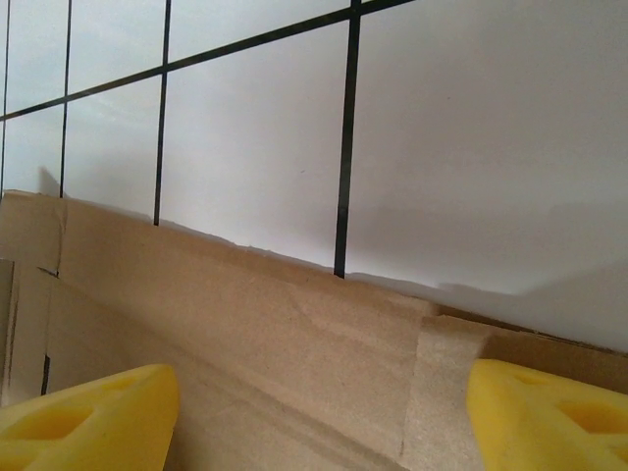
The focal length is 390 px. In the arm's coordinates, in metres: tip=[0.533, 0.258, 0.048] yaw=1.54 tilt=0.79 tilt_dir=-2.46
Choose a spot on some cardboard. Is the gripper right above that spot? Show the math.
Cardboard: at (308, 368)
Where the gripper would land: (374, 361)
Offset right in the picture: about -0.025 m
Offset up in the picture: about -0.005 m
Picture right, in the arm's axes = (cos(yaw), sin(yaw)) = (cos(1.54), sin(1.54)) = (0.031, 1.000)
Picture up, in the arm's axes = (-sin(yaw), cos(yaw)) = (-1.000, 0.031)
Move = offset right * picture right + offset up * picture up = -0.025 * (0.031, 1.000) + (-0.005) * (-1.000, 0.031) = (0.004, -0.025) m
Goal = tip + move = (0.533, 0.258) + (0.004, -0.025) = (0.537, 0.233) m
Length of the move = sqrt(0.004^2 + (-0.025)^2) = 0.025 m
Lined up (within 0.02 m)? 0.025 >= 0.02, so no
